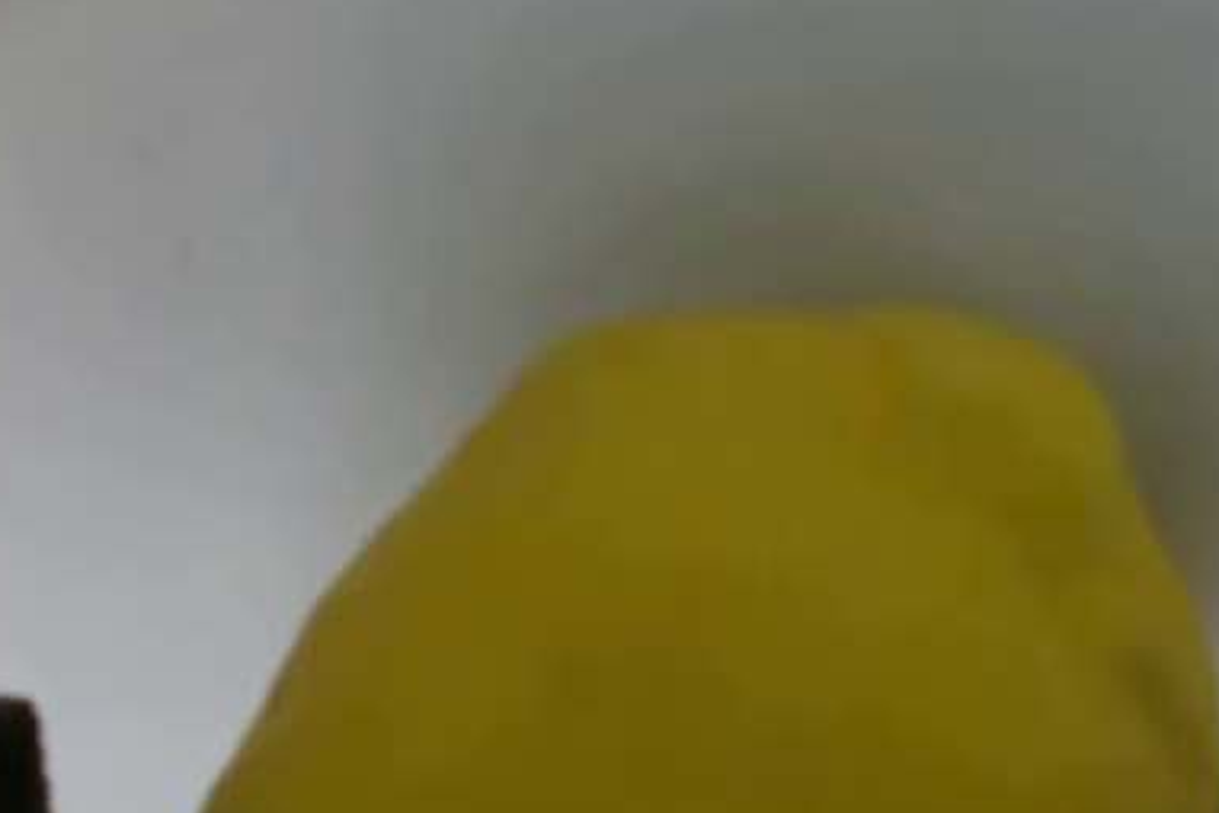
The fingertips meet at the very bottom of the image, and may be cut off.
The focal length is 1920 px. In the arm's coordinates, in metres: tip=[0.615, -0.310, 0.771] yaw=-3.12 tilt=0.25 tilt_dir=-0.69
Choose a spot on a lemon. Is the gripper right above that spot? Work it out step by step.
Lemon: at (731, 705)
Going straight down, the gripper lands at: (801, 797)
Error right in the image ~ -0.001 m
Error up in the image ~ 0.015 m
Image right, in the arm's axes = (cos(yaw), sin(yaw)) = (cos(-3.12), sin(-3.12)) = (-1.000, -0.022)
Image up, in the arm's axes = (-sin(yaw), cos(yaw)) = (0.022, -1.000)
Move = error right * image right + error up * image up = -0.001 * (-1.000, -0.022) + 0.015 * (0.022, -1.000) = (0.001, -0.015) m
Goal = tip + move = (0.615, -0.310) + (0.001, -0.015) = (0.616, -0.325) m
Distance to move = sqrt(0.001**2 + (-0.015)**2) = 0.015 m
Lined up (within 0.02 m)? 0.015 < 0.02, so yes
